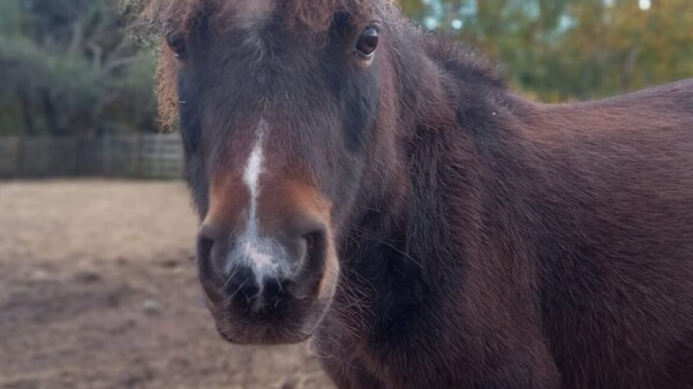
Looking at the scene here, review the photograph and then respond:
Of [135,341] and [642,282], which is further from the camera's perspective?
[135,341]

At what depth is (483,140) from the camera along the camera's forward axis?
7.97 feet

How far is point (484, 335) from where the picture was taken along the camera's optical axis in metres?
2.10

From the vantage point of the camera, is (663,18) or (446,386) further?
(663,18)

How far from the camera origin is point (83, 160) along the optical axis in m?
27.5

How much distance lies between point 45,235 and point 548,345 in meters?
11.1

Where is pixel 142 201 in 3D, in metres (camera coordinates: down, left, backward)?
(0.17, 4.72, -17.54)

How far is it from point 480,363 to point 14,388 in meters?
4.48

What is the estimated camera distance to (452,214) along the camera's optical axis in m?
2.24

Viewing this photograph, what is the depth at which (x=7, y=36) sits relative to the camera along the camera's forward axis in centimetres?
2722

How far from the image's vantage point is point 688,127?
8.67 ft

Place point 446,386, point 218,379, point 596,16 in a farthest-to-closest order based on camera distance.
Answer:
point 596,16 → point 218,379 → point 446,386

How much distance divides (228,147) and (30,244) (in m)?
10.2

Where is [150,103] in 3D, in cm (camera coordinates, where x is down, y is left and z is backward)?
(-75, 159, -614)

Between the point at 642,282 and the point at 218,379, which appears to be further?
the point at 218,379

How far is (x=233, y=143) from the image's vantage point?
1.73 meters

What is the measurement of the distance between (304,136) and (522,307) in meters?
0.92

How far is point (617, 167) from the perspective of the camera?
97.4 inches

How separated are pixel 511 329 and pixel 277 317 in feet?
2.78

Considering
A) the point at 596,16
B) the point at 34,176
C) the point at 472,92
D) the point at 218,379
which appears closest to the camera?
the point at 472,92

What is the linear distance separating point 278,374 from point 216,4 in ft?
14.0

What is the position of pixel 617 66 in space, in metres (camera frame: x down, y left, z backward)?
(-1.72, -3.63, -9.70)

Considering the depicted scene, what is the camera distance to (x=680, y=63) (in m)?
9.78
